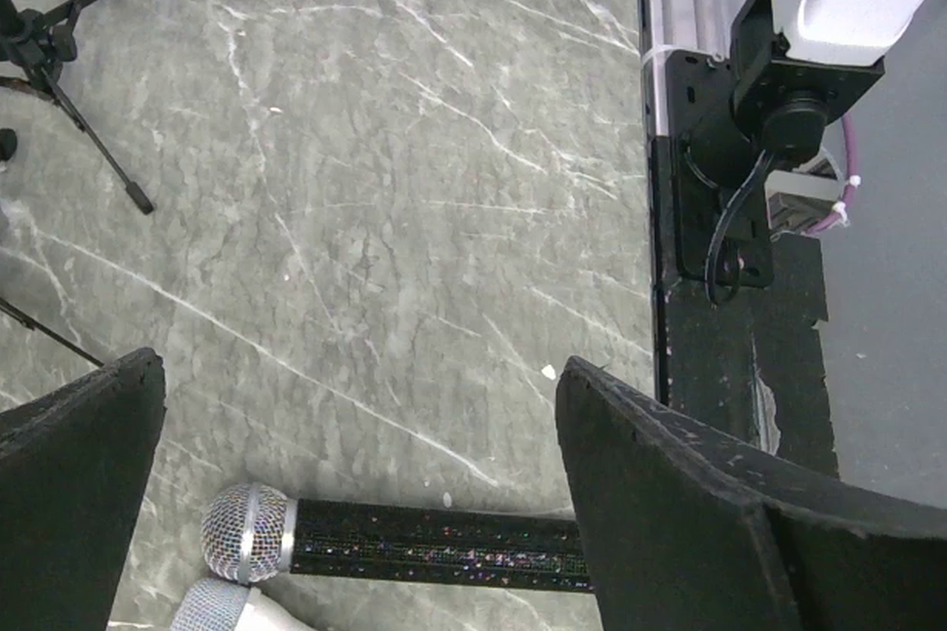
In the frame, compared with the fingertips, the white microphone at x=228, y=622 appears lower.
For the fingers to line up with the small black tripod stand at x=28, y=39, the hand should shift 0.21 m left.
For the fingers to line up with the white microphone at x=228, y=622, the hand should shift 0.07 m left.
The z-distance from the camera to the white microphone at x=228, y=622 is 0.32 m.
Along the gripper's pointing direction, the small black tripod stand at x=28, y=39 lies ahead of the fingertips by 0.28 m.
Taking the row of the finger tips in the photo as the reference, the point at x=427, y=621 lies below it.
